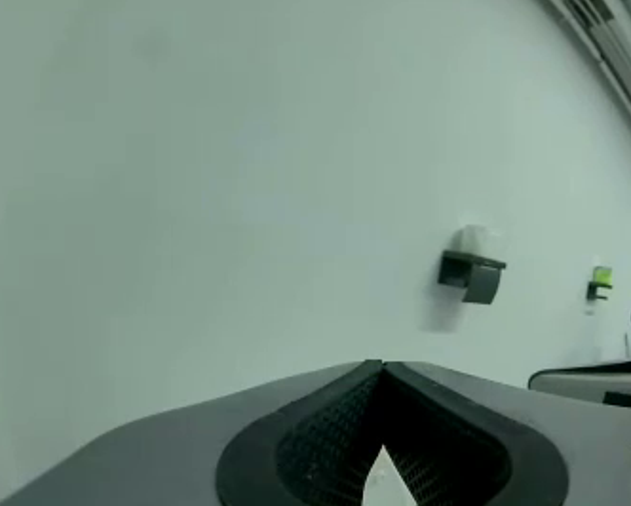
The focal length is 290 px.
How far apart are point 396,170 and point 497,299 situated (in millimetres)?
596

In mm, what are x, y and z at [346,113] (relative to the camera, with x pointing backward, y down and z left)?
(-642, -336, -67)

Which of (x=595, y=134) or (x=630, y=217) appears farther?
(x=630, y=217)

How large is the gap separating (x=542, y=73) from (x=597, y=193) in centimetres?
80.3

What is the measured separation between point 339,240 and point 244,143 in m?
0.301

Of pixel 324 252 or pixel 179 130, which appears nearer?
pixel 179 130

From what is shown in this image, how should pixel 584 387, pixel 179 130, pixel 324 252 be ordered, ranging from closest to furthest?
pixel 584 387
pixel 179 130
pixel 324 252

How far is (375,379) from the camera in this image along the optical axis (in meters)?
0.101

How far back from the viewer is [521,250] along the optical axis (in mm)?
897

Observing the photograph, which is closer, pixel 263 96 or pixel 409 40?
pixel 263 96

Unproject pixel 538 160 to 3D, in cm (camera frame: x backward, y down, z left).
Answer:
(-89.8, -36.6, -88.8)

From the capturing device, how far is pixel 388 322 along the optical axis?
73.6 cm

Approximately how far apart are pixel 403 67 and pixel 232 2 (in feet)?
1.547

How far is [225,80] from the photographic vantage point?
554 millimetres

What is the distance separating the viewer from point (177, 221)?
0.563 metres

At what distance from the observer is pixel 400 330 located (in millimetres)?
749

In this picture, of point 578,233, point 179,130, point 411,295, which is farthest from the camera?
point 578,233

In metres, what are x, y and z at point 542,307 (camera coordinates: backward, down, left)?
(-0.978, 0.256, -0.943)

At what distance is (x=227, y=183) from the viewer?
1.917 ft

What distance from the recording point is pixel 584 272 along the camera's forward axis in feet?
3.628

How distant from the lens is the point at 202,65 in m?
0.535

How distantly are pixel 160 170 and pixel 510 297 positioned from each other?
1120 mm

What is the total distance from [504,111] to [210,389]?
48.31 inches
